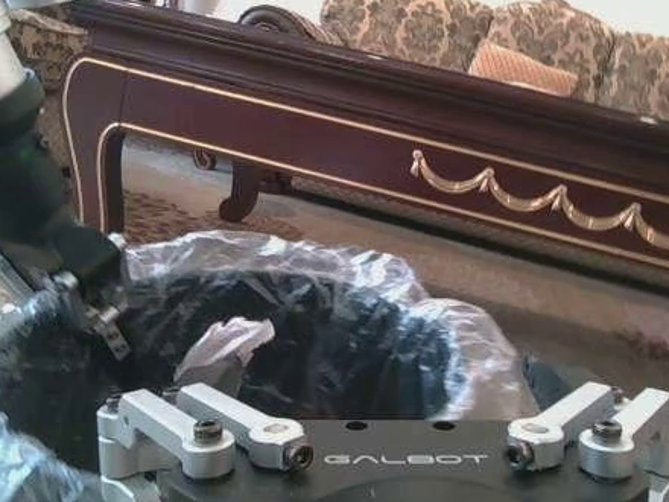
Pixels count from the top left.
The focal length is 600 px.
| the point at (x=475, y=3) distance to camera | 256.1 centimetres |
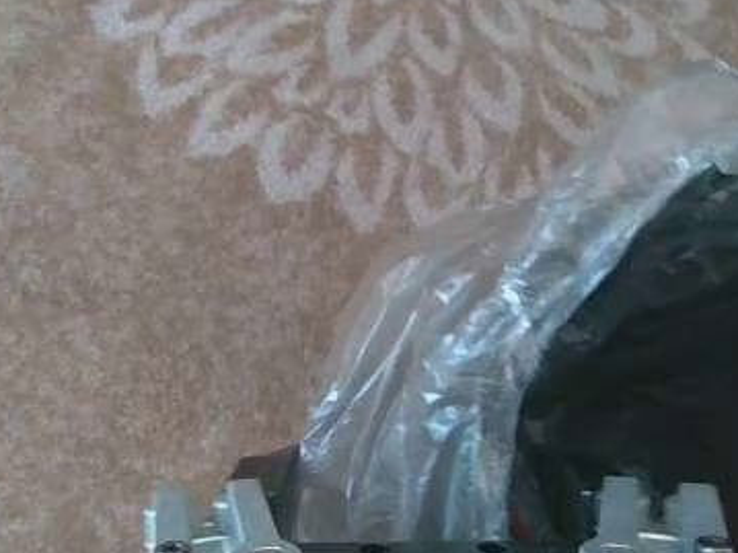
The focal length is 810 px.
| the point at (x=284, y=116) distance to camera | 46.5 centimetres |
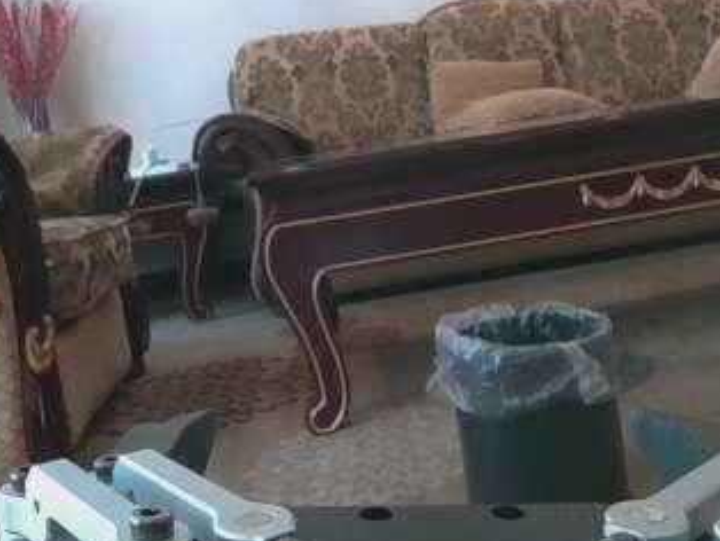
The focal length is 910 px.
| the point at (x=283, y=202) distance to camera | 165.5 centimetres |
